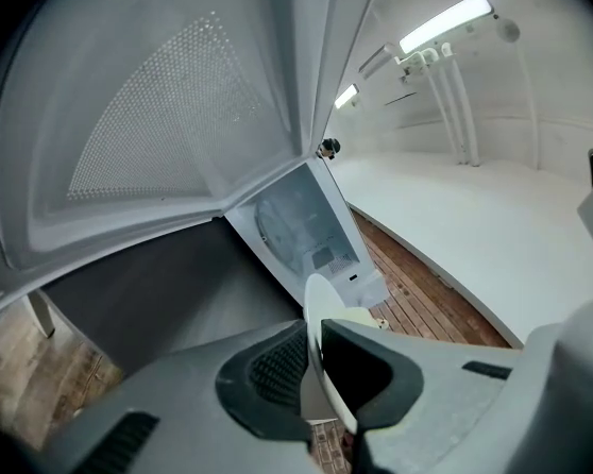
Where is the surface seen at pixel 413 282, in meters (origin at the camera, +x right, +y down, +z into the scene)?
(0.766, 0.298, 0.876)

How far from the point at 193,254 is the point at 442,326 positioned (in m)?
1.070

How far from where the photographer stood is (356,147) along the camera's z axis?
4.188 metres

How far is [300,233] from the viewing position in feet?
2.147

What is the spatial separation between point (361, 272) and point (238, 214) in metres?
0.342

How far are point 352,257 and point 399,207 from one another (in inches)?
50.43

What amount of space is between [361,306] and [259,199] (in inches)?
18.70

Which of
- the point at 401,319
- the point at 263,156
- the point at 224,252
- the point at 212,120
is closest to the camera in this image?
the point at 212,120

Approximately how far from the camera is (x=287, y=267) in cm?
43.4

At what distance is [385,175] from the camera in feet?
6.849

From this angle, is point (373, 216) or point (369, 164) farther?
point (369, 164)

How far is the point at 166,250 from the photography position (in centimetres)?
18.2

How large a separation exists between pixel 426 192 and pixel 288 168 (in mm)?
1644

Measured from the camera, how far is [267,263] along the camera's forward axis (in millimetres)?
388

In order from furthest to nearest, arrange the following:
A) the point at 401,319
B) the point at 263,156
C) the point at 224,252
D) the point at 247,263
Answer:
the point at 401,319
the point at 247,263
the point at 224,252
the point at 263,156

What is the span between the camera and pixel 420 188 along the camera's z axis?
138.1 centimetres

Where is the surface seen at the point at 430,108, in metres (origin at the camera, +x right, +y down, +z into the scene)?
(1.881, -1.885, 1.492)

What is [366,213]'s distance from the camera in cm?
161.1

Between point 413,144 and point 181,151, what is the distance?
11.123 feet

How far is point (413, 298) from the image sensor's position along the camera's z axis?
2.632ft

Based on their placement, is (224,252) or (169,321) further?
(224,252)

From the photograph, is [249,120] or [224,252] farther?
[224,252]

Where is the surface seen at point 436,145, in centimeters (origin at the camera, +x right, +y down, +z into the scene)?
(210.3, -144.3, 175.2)
